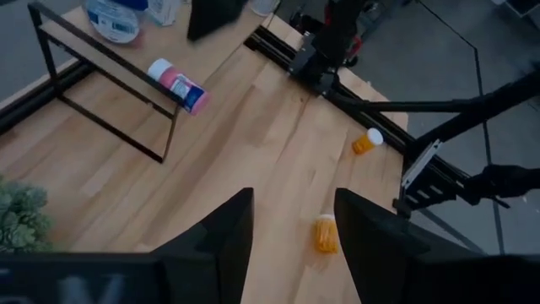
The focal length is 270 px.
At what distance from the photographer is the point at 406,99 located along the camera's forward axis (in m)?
2.795

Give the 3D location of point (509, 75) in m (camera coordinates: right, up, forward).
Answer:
(3.860, 1.285, 4.396)

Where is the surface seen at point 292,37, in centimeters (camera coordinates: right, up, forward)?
(6.1, 35.0, 81.5)

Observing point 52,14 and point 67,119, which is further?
point 67,119

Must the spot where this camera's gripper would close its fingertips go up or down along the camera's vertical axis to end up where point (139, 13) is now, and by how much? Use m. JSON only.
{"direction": "up", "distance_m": 0.195}

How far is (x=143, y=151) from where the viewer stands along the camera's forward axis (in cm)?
47.6

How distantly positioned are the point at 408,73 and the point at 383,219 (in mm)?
3497

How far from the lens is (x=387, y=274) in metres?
0.068

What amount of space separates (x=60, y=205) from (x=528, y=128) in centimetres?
535.1

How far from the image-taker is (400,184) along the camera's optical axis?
0.745 meters

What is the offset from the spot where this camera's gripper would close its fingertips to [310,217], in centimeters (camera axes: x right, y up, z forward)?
(6.9, -11.1, 46.0)

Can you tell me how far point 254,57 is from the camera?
71.3cm

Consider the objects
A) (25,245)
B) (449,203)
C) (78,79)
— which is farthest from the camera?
(449,203)

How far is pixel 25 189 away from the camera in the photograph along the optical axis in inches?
12.00

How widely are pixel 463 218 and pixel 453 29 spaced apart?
11.399 ft

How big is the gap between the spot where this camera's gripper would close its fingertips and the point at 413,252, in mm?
54

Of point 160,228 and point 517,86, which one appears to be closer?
point 160,228

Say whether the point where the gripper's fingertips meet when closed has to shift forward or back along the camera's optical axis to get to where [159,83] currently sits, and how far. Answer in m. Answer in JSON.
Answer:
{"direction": "forward", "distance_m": 0.234}

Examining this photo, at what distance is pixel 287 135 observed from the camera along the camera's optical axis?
64.1 centimetres

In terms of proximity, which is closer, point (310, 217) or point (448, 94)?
point (310, 217)

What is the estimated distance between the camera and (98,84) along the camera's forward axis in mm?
494

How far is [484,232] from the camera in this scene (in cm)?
233.8

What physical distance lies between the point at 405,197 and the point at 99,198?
0.699 meters

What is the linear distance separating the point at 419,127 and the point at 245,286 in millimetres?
2308

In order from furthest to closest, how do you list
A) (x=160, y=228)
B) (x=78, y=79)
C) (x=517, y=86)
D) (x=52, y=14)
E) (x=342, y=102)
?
(x=342, y=102) > (x=517, y=86) > (x=78, y=79) > (x=160, y=228) > (x=52, y=14)

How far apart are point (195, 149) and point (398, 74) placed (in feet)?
9.862

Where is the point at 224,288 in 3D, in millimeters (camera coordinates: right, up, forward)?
(-11, -32, 64)
